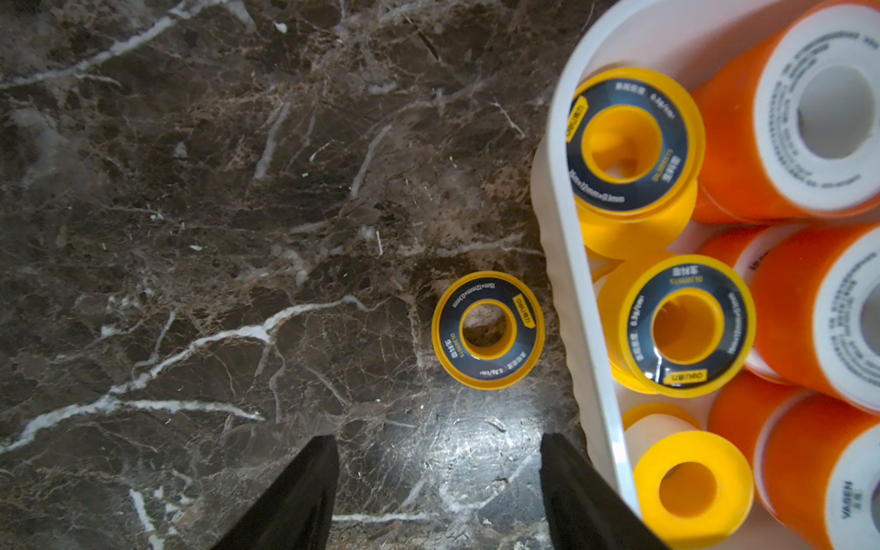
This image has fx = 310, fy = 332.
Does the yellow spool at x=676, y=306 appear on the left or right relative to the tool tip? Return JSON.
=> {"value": "right"}
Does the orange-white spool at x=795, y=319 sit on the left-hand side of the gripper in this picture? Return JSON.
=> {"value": false}
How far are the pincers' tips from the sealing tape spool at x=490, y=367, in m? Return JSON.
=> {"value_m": 0.067}
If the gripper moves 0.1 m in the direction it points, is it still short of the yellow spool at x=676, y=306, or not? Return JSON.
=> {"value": false}
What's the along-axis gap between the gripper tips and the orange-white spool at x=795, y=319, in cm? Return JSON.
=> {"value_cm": 3.8}
